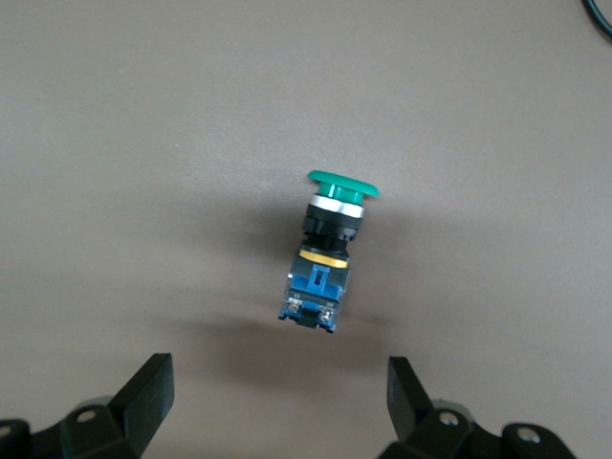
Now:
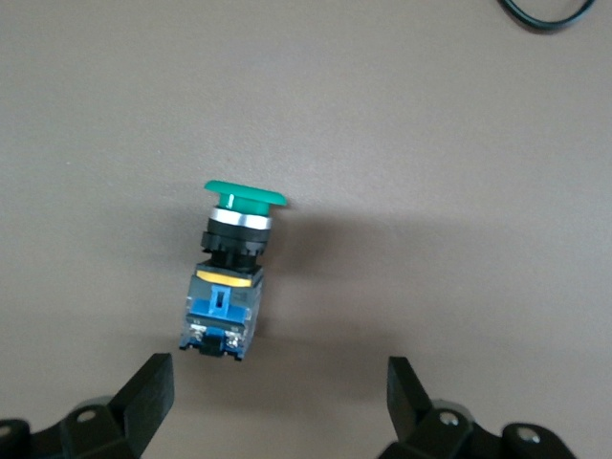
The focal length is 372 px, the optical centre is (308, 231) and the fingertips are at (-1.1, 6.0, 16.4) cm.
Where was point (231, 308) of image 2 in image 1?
[328, 286]
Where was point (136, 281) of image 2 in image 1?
[228, 256]
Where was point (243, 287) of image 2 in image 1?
[340, 268]
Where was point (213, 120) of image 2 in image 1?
[310, 114]
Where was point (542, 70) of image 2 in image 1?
out of view
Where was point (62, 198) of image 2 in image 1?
[169, 176]
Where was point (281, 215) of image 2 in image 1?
[368, 206]
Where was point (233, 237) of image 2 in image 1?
[333, 223]
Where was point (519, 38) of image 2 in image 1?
[594, 48]
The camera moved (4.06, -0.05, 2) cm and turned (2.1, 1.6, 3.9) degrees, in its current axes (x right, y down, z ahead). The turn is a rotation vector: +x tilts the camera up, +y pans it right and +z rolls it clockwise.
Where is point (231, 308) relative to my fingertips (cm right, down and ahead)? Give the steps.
Same point in image 1: (328, 286)
Lens distortion: small
Without the rotation = (328, 286) rotated by (-2.1, -1.6, -3.9) degrees = (322, 299)
Disparity in x = 322 - 231 = 91 px
Pixels from centre = 322 - 308 = 14 px
Depth = (focal length * move right - pixels from centre * move ahead) / disparity = (372 * 4.06 - 14 * 2) / 91 = (1510.32 - 28) / 91 = 1482.32 / 91 = 16.3 cm
Right of the camera = (x - centre x) * depth / focal length = (231 - 308) * 16.3 / 372 = -3.4 cm
Down from the camera = (y - centre y) * depth / focal length = (308 - 231) * 16.3 / 372 = 3.4 cm
From the fingertips = (right, down, depth) - fingertips = (-3.4, 3.4, 16.3) - (-1.1, 6.0, 16.4) = (-2.3, -2.6, -0.1) cm
Would the fingertips close on that exact spot? no
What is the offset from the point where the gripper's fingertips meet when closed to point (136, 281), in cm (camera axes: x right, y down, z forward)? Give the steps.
Same point in image 1: (228, 256)
Lens distortion: small
Without the rotation = (228, 256) rotated by (-2.1, -1.6, -3.9) degrees = (219, 276)
Disparity in x = 219 - 136 = 83 px
Pixels from centre = 219 - 308 = -89 px
Depth = (focal length * move right - pixels from centre * move ahead) / disparity = (372 * 4.06 - (-89) * 2) / 83 = (1510.32 - (-178)) / 83 = 1688.32 / 83 = 20.3 cm
Right of the camera = (x - centre x) * depth / focal length = (136 - 308) * 20.3 / 372 = -9.4 cm
Down from the camera = (y - centre y) * depth / focal length = (281 - 231) * 20.3 / 372 = 2.7 cm
From the fingertips = (right, down, depth) - fingertips = (-9.4, 2.7, 20.3) - (-1.1, 6.0, 16.4) = (-8.3, -3.3, 3.9) cm
Would the fingertips close on that exact spot? no
